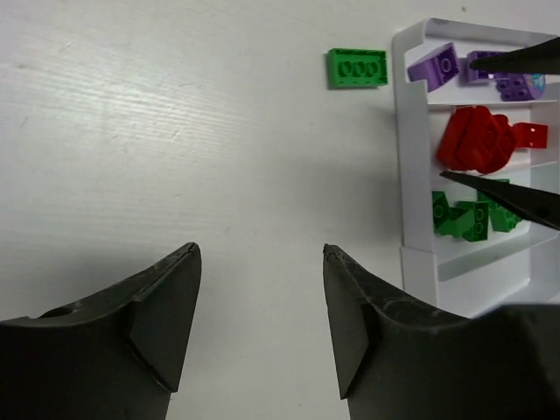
In this photo, of the green brick at x=353, y=67 and the white tray at x=481, y=264, the one closer to the camera is the green brick.
A grasp on the green brick at x=353, y=67 requires a jaw opening of about 3 centimetres.
